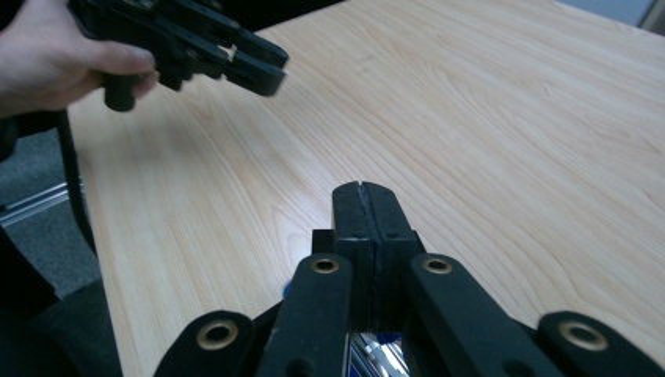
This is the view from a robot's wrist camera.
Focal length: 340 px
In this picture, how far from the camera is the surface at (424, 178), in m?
0.275 metres.

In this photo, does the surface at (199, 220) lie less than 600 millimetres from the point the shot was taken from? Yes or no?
Yes.

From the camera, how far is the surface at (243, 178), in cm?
29.0 centimetres.

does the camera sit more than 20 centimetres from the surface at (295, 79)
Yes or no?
Yes.

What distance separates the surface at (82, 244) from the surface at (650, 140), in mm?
1288 millimetres.

